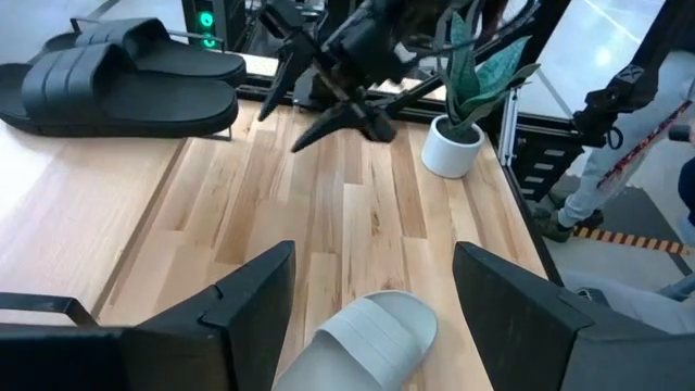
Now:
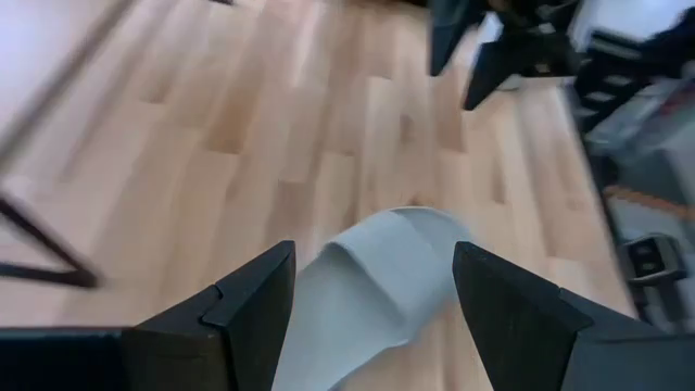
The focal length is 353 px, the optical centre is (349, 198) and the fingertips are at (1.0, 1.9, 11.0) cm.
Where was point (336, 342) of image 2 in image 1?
out of view
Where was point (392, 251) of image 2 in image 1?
[367, 332]
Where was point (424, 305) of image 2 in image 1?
[395, 375]
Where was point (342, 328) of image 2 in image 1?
out of view
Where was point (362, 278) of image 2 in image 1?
[345, 357]
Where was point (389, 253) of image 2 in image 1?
[364, 334]
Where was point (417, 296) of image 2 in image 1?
[389, 367]
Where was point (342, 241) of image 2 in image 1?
[328, 328]
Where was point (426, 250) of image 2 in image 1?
[393, 328]
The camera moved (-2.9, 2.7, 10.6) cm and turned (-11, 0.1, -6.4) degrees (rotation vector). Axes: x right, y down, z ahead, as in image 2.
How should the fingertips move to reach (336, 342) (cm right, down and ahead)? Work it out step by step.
Match in image 1: out of view, so can't triangulate
Estimated depth ≈ 27.5 cm
Right of the camera = (x - centre x) · depth / focal length = (336 - 349) · 27.5 / 353 = -1.0 cm
Down from the camera = (y - centre y) · depth / focal length = (342 - 198) · 27.5 / 353 = 11.2 cm
From the fingertips = (right, down, depth) - fingertips = (-1.0, 11.2, 27.5) - (1.0, 1.9, 11.0) = (-2.0, 9.3, 16.5) cm
Would the fingertips close on that exact spot? no
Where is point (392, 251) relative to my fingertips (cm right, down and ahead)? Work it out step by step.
Match in image 1: (367, 332)
Lens distortion: small
With the camera's turn undone = (367, 332) rotated by (11, -0.1, 6.4) degrees = (355, 260)
Parallax in x = 355 - 392 = -37 px
Pixels from centre = 355 - 349 = 6 px
Depth = (focal length · move right - pixels from centre · move ahead) / parallax = (353 · (-2.9) - 6 · 10.6) / (-37) = (-1023.7 - 63.6) / (-37) = -1087.3 / (-37) = 29.4 cm
Right of the camera = (x - centre x) · depth / focal length = (392 - 349) · 29.4 / 353 = 3.6 cm
Down from the camera = (y - centre y) · depth / focal length = (251 - 198) · 29.4 / 353 = 4.4 cm
From the fingertips = (right, down, depth) - fingertips = (3.6, 4.4, 29.4) - (1.0, 1.9, 11.0) = (2.6, 2.5, 18.4) cm
Would the fingertips close on that exact spot? no
